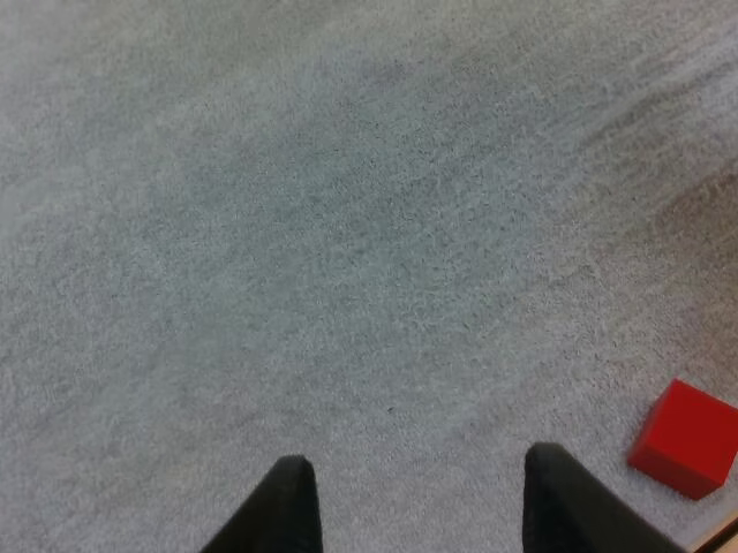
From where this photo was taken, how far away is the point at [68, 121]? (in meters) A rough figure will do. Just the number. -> 0.51
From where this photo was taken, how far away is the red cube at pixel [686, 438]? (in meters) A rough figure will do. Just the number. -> 0.34
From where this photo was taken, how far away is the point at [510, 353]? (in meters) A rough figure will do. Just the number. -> 0.40
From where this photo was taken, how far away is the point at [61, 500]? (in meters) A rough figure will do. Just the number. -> 0.39
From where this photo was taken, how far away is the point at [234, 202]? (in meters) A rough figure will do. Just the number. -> 0.47
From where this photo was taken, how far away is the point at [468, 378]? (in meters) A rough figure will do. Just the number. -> 0.40
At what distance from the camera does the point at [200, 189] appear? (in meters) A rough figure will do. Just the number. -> 0.48
